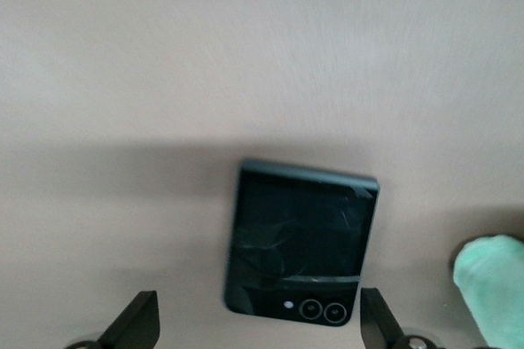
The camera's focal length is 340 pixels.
[INFO] tool tip to the green plush toy at x=515, y=299: 11 centimeters.
